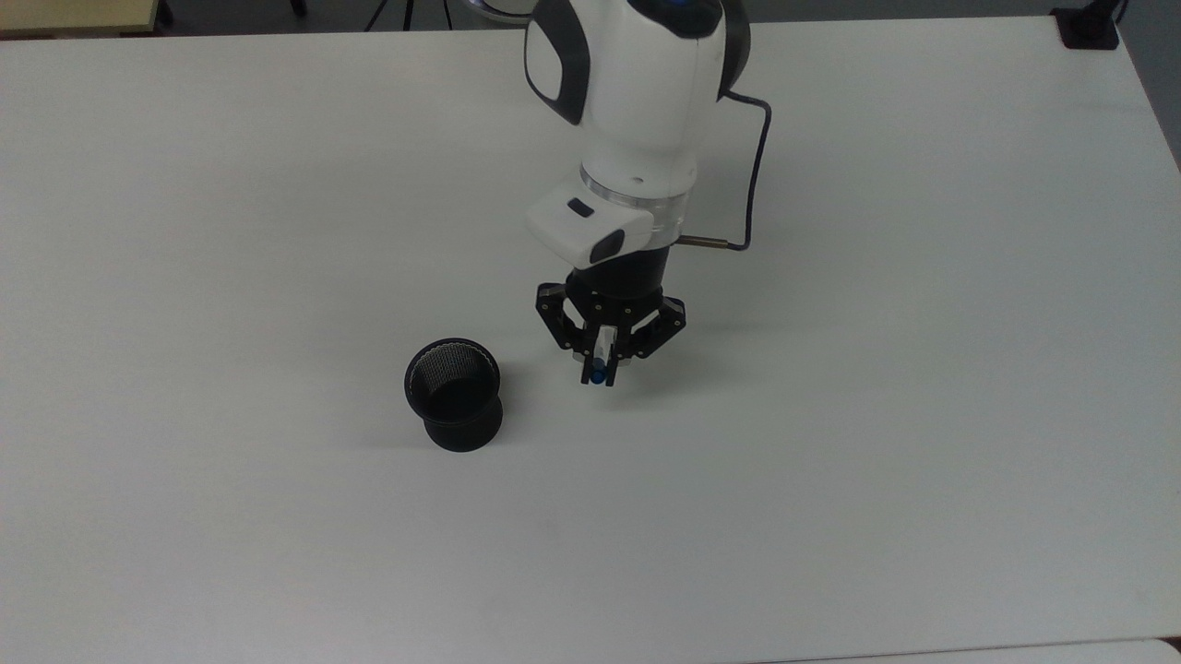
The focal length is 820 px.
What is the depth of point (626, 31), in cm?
52.5
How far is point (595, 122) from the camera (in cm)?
57.7
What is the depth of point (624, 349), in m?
0.74
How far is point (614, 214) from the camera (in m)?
0.59
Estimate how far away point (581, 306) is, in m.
0.70
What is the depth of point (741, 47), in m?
0.64
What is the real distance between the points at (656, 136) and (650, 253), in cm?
11.3
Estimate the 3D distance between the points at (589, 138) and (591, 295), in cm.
14.5
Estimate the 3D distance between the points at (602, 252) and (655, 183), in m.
0.06
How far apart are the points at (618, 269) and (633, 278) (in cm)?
1.4
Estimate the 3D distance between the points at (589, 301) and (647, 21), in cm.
25.1
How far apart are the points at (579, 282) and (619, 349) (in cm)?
8.2
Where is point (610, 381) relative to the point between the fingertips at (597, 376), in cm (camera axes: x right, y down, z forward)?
1.2, 0.4, -1.2
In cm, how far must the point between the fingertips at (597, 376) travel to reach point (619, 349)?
5.4
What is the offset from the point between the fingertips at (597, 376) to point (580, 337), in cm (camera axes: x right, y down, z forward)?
-1.5, -3.8, -3.8
